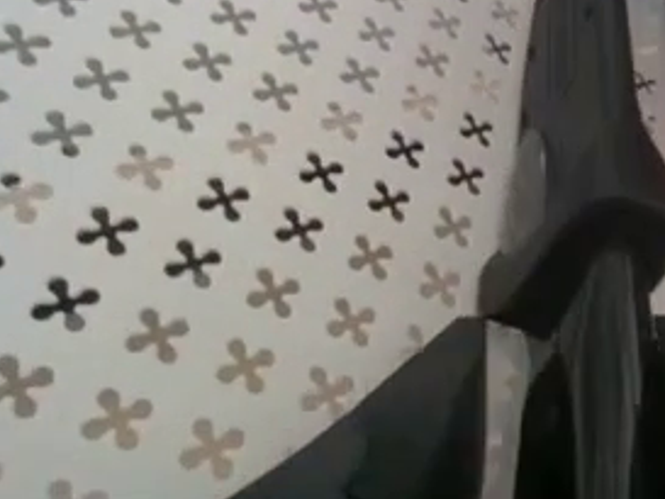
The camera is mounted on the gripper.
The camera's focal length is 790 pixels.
spatial distance the black knife at pixel (588, 183) to point (220, 139):
5.5 cm
the black knife at pixel (588, 183) vs point (459, 8) closest:
the black knife at pixel (588, 183)
front-most of point (91, 376), point (220, 139):
point (91, 376)
estimated depth of point (69, 261):
10.7 cm
